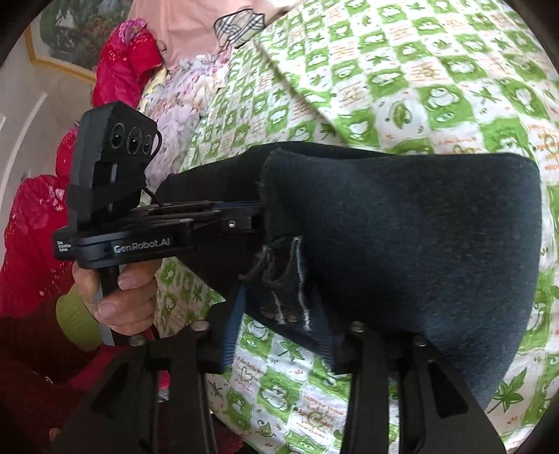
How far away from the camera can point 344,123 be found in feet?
0.540

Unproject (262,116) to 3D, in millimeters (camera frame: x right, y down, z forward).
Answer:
(-21, -159, 272)

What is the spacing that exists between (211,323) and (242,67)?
19.35 inches

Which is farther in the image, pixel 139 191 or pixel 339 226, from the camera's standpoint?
pixel 139 191

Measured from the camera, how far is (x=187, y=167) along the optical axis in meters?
0.430

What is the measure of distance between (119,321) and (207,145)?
0.356 meters

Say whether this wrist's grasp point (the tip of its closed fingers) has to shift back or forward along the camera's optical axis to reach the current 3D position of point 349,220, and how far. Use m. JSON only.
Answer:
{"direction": "back", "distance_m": 0.036}

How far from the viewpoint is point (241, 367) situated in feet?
0.559

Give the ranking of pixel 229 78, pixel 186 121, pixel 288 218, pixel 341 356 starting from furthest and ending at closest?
1. pixel 186 121
2. pixel 229 78
3. pixel 288 218
4. pixel 341 356

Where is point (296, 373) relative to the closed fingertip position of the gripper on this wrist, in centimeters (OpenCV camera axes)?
(1.3, 7.0, 0.4)

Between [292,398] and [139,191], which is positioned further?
[139,191]

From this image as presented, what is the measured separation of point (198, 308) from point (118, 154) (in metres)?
0.204

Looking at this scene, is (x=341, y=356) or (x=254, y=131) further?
(x=254, y=131)

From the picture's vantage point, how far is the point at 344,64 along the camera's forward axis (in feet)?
0.608

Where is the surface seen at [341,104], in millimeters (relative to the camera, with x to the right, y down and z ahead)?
(63, -123, 177)

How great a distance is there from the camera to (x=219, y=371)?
0.210ft

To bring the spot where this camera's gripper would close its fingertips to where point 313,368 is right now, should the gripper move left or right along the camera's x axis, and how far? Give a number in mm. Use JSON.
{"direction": "right", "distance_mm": 24}

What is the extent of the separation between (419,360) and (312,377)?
3.68 inches

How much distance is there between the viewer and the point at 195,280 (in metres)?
0.272

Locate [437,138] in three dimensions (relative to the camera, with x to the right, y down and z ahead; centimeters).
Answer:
(11.0, -6.3, 10.6)

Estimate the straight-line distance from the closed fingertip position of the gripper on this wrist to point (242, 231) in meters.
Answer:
0.042

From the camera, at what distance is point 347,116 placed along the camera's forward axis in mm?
168

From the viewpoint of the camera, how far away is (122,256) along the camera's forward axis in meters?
0.088

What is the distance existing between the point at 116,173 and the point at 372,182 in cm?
15.5

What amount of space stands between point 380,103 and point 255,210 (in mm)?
139

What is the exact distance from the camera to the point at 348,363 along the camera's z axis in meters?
0.064

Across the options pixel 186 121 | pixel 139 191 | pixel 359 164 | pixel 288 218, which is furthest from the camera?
pixel 186 121
